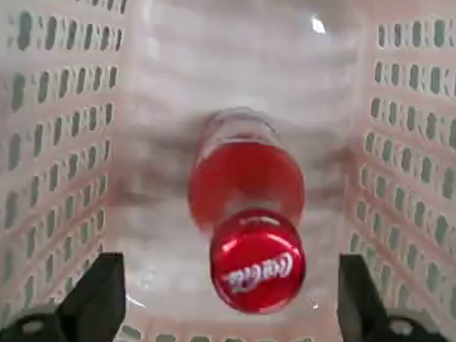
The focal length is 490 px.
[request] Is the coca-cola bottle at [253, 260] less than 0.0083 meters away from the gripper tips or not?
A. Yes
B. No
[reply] B
